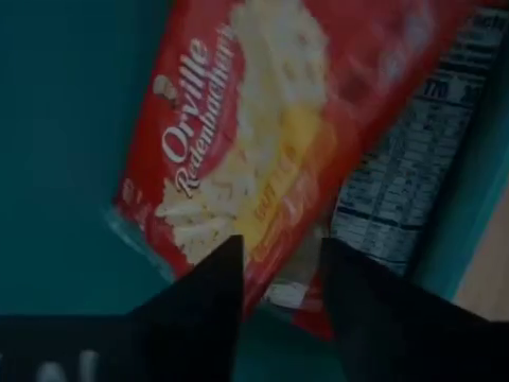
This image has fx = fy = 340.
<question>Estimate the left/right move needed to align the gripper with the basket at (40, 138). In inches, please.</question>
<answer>left by 4.4 inches</answer>
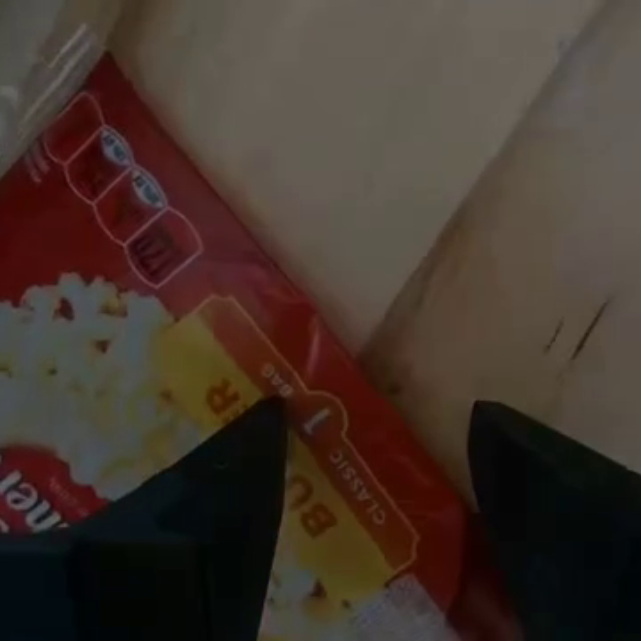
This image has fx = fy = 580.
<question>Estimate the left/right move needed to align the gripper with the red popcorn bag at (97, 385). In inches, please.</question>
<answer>left by 2.3 inches</answer>
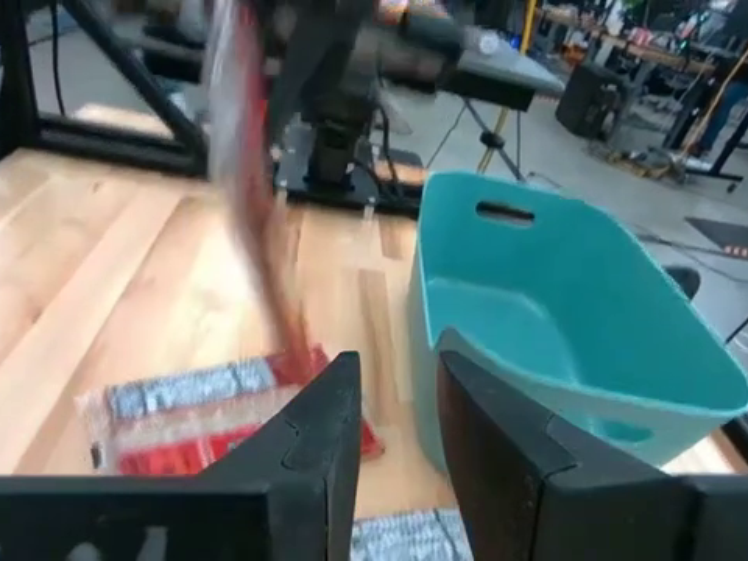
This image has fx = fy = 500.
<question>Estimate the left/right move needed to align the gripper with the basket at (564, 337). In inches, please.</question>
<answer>right by 7.5 inches</answer>
